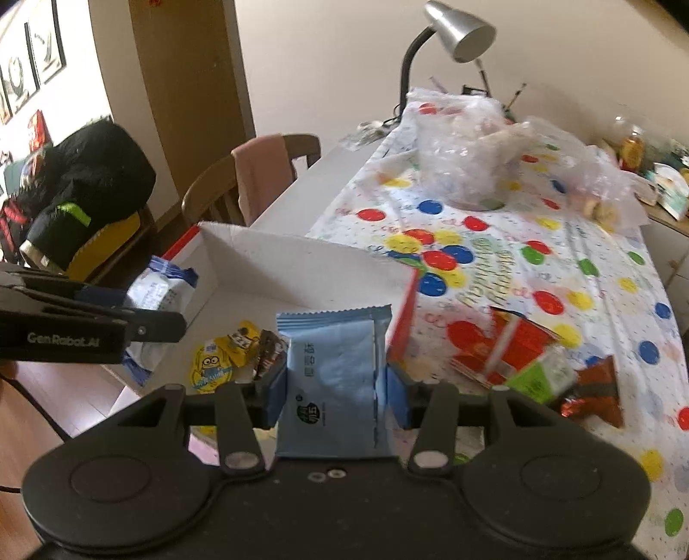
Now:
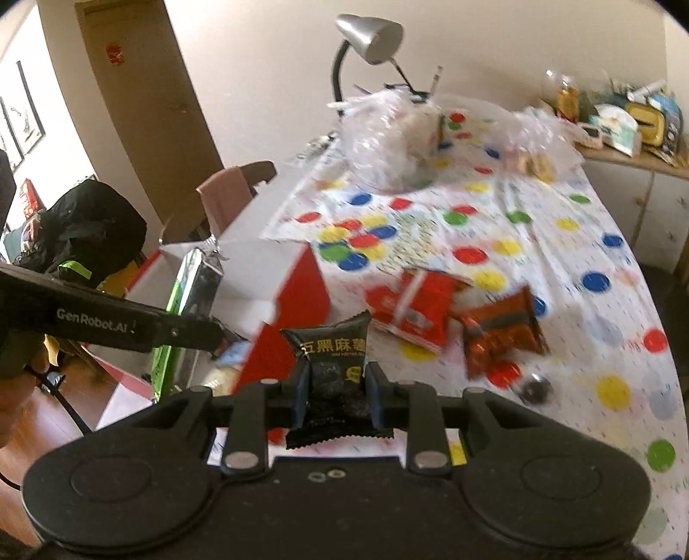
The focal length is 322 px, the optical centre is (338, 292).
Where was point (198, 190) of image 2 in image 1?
[233, 153]
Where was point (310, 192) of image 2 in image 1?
[371, 185]
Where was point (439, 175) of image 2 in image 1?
[510, 199]
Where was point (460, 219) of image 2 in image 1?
[536, 258]
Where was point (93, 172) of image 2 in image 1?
[109, 112]
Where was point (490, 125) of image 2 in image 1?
[557, 155]
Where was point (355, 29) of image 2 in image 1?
[447, 21]
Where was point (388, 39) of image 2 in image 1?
[479, 40]
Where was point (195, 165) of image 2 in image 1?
[221, 121]
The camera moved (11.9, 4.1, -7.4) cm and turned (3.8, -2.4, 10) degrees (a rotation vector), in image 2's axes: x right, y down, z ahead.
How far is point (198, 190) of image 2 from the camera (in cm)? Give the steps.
Same point in image 1: (233, 153)
Lens distortion: too large to triangulate
Depth by eye ≈ 83.6 cm
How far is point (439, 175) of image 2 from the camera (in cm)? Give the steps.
Same point in image 1: (510, 199)
Lens distortion: too large to triangulate
Depth by eye ≈ 63.4 cm
